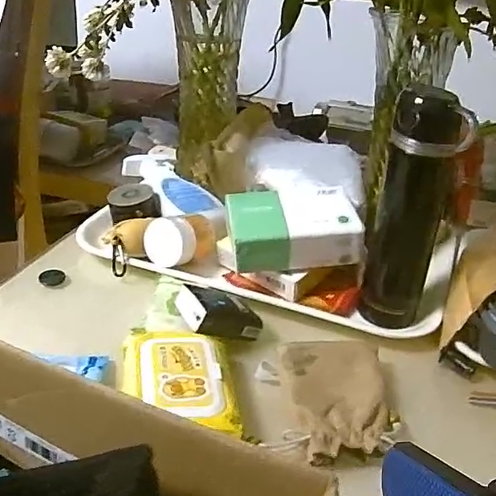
What is the length of the green-and-white box at its widest or tallest, whichever is longer (cm)? 13.5cm.
Need depth of the tray at column 431, row 321 from the camera. In cm, please. 58.5cm.
Can you estimate how far the green-and-white box at column 288, row 231 is from the tray at column 431, row 321 (cm)? 17.5cm.
